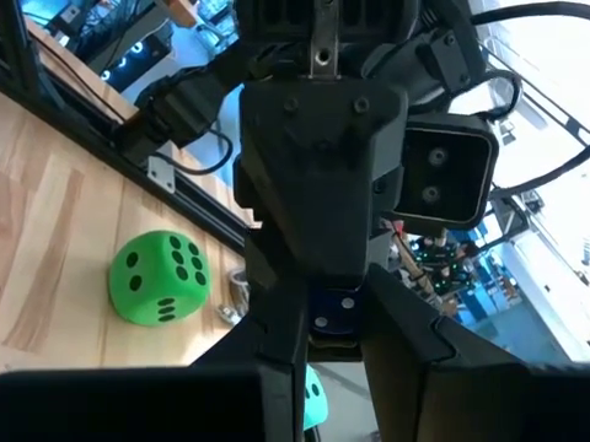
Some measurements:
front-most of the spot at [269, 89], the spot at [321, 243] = the spot at [321, 243]
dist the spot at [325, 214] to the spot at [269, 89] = 0.053 m
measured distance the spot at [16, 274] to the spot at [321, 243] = 0.356 m
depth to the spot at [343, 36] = 0.150 m
